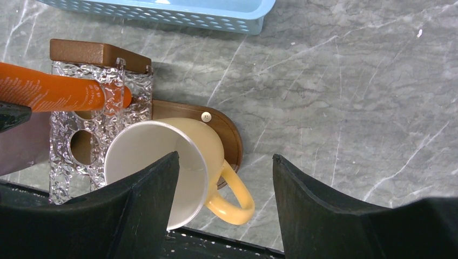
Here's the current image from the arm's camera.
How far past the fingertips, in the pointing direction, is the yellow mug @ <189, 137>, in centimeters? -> 1.6 centimeters
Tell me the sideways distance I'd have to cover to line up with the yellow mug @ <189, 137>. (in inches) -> left by 1.0 inches
